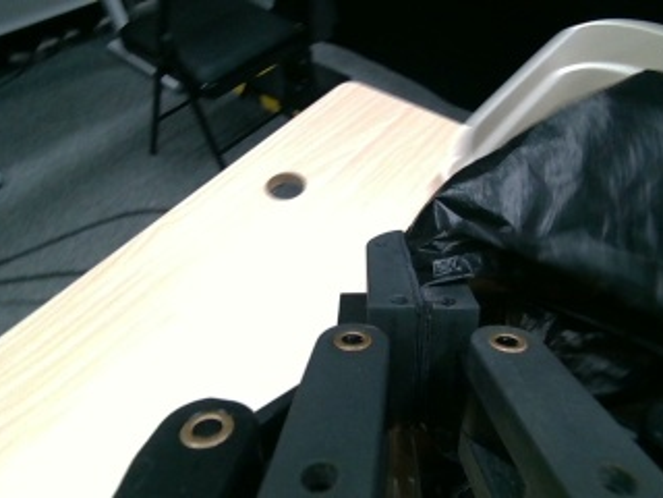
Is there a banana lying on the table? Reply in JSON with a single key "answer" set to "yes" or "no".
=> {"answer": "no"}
What is the depth value of the bin located at <570, 71>? In feet, please.
=> about 0.7 ft
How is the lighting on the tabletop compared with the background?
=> The tabletop is brightly lit and partly washed out, while the background is dark.
Tell me if point <340, 67> is nearer to the camera than 3.5 ft. (Y/N)
=> N
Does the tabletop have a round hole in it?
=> Yes, it does.
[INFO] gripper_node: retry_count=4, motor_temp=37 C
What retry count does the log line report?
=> 4 retries
